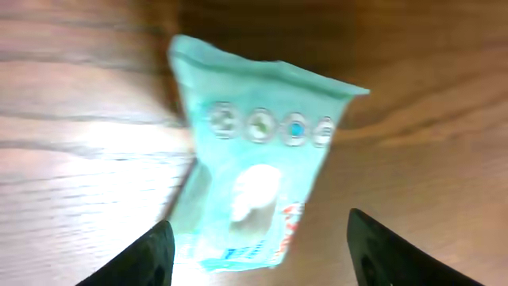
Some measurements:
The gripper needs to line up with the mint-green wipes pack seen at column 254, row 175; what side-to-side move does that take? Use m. right 0.001
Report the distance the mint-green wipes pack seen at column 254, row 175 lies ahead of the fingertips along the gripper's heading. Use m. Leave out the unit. 0.019
